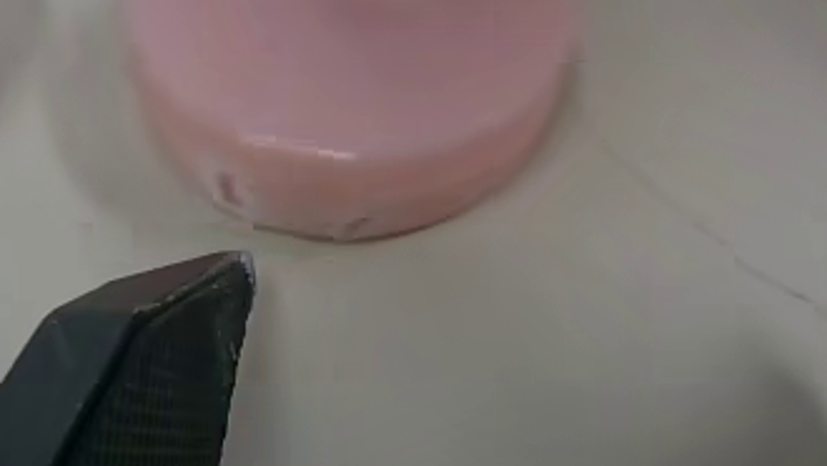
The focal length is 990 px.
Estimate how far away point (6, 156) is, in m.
0.116
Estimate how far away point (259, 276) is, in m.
0.109
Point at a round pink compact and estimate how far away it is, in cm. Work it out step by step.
Position in the image: (352, 31)
Edge pixels: (129, 32), (567, 67)
Size in the image = sqrt((567 - 129)**2 + (67 - 32)**2) = 439 px
Actual size ~ 5.3 cm
Depth = focal length * actual size / size in the image = 990 * 5.3 / 439 = 12.0 cm
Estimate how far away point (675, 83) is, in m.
0.135
